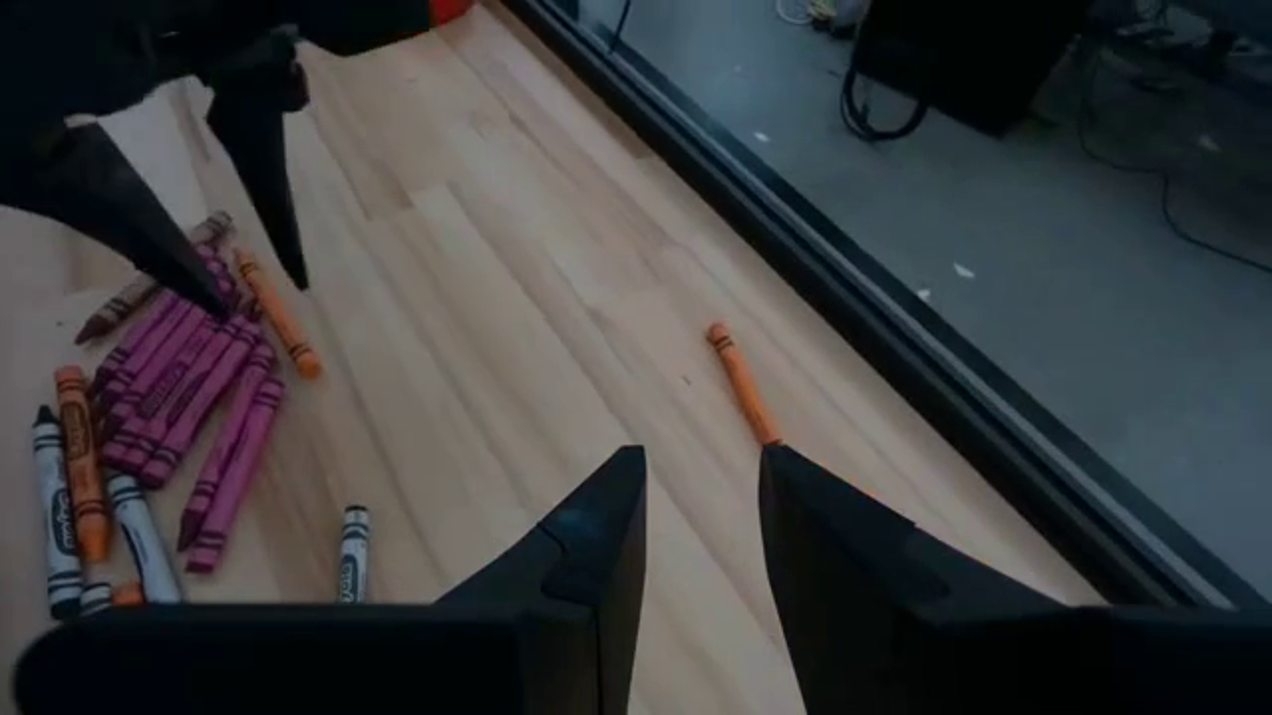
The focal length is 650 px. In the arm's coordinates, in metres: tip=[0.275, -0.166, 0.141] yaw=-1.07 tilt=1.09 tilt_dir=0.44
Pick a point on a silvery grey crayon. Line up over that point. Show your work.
Silvery grey crayon: at (46, 439)
Spot straight below the gripper: (619, 698)
Error right in the image ≈ -0.220 m
Error up in the image ≈ 0.077 m
Image right, in the arm's axes = (cos(yaw), sin(yaw)) = (cos(-1.07), sin(-1.07)) = (0.480, -0.877)
Image up, in the arm's axes = (-sin(yaw), cos(yaw)) = (0.877, 0.480)
Move = error right × image right + error up × image up = -0.220 × (0.480, -0.877) + 0.077 × (0.877, 0.480) = (-0.038, 0.230) m
New position = tip + move = (0.275, -0.166) + (-0.038, 0.230) = (0.237, 0.064) m
Length of the move = √((-0.038)² + 0.230²) = 0.233 m
Already lined up (within 0.02 m)? 0.233 ≥ 0.02, so no
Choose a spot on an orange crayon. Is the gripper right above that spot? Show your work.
Orange crayon: at (285, 324)
Spot straight below the gripper: (619, 698)
Error right in the image ≈ -0.156 m
Error up in the image ≈ 0.144 m
Image right, in the arm's axes = (cos(yaw), sin(yaw)) = (cos(-1.07), sin(-1.07)) = (0.480, -0.877)
Image up, in the arm's axes = (-sin(yaw), cos(yaw)) = (0.877, 0.480)
Move = error right × image right + error up × image up = -0.156 × (0.480, -0.877) + 0.144 × (0.877, 0.480) = (0.051, 0.206) m
New position = tip + move = (0.275, -0.166) + (0.051, 0.206) = (0.326, 0.040) m
Length of the move = √(0.051² + 0.206²) = 0.212 m
Lined up (within 0.02 m)? 0.212 ≥ 0.02, so no
